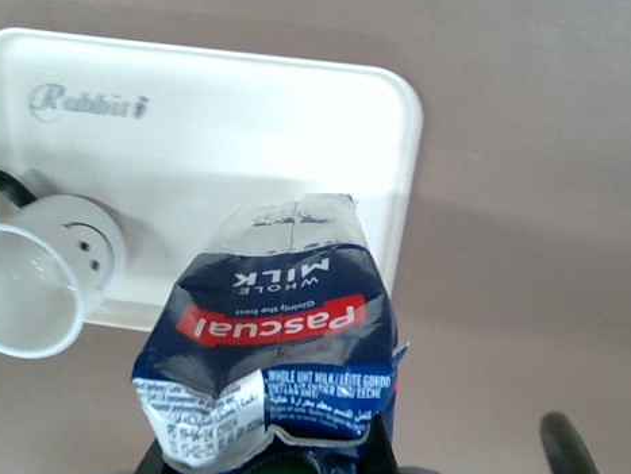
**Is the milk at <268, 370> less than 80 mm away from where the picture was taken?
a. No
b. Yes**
a.

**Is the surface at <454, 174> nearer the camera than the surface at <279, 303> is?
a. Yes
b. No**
b.

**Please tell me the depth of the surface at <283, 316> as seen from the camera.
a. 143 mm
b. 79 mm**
a.

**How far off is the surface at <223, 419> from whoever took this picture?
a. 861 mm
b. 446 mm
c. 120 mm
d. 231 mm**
c.

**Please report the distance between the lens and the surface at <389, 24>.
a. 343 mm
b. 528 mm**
a.

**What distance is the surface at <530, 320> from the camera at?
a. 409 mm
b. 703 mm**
a.

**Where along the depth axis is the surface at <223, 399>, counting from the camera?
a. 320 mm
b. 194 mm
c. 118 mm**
c.

